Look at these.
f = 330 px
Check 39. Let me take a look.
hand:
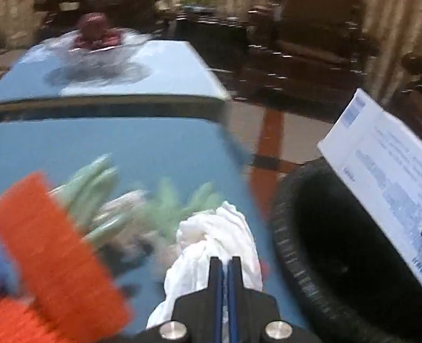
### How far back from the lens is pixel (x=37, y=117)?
61cm

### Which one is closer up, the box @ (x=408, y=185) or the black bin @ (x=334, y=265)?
the box

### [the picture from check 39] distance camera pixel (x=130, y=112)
66cm

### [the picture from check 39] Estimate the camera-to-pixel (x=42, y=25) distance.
210cm

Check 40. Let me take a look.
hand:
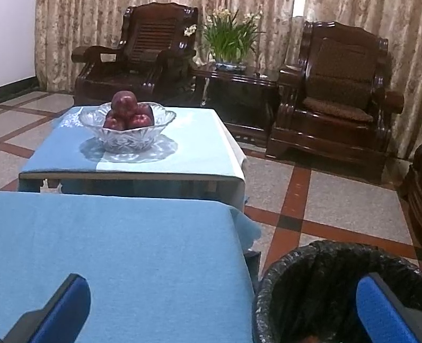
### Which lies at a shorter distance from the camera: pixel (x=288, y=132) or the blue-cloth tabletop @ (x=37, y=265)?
the blue-cloth tabletop @ (x=37, y=265)

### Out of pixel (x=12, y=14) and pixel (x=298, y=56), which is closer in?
pixel (x=298, y=56)

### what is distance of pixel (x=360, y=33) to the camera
225cm

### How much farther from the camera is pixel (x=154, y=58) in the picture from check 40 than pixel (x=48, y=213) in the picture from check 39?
196cm

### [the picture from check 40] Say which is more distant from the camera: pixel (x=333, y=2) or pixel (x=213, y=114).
pixel (x=333, y=2)

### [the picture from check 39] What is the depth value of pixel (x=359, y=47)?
175cm

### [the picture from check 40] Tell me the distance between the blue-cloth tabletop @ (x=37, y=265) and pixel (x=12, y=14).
375cm

